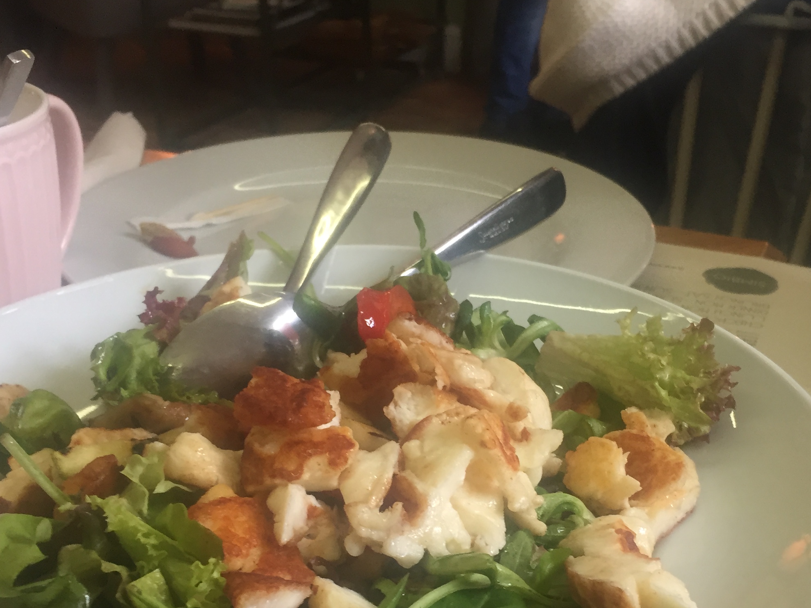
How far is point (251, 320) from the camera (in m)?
0.410
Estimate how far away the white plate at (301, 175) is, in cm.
54.7
